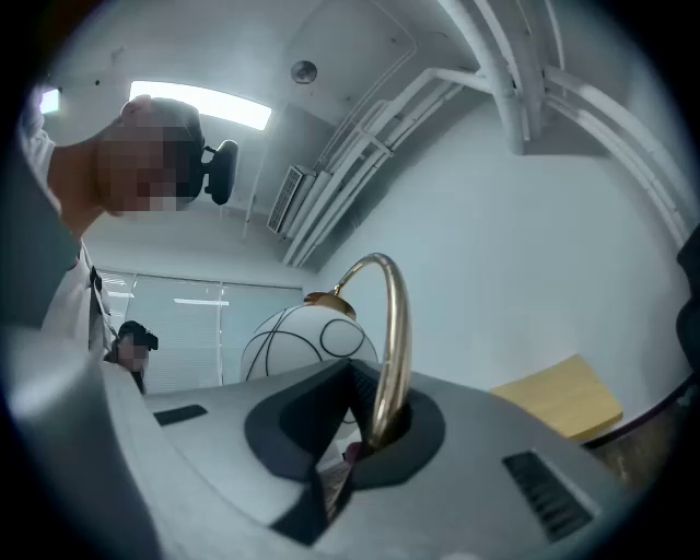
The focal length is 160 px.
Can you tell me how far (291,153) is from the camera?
1.74m

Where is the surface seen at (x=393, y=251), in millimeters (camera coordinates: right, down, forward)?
(410, -278, 1612)

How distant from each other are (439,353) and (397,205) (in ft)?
4.74

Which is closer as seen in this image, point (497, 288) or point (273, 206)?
point (497, 288)

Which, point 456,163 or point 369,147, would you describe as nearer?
point 456,163

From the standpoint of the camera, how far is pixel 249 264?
7.269ft

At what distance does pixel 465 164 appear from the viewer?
41.38 inches

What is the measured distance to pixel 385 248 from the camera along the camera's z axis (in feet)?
5.55

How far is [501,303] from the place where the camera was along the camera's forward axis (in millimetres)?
844

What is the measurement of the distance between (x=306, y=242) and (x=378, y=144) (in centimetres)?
152.0

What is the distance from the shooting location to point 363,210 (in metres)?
2.04

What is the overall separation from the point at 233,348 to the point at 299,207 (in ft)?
6.20

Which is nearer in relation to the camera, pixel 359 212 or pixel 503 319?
pixel 503 319

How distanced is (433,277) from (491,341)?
0.64 metres

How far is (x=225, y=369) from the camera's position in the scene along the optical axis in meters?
1.48

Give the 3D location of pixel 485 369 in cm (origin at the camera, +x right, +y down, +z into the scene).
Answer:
(89.2, 60.7, 85.1)

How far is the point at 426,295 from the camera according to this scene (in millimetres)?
1290

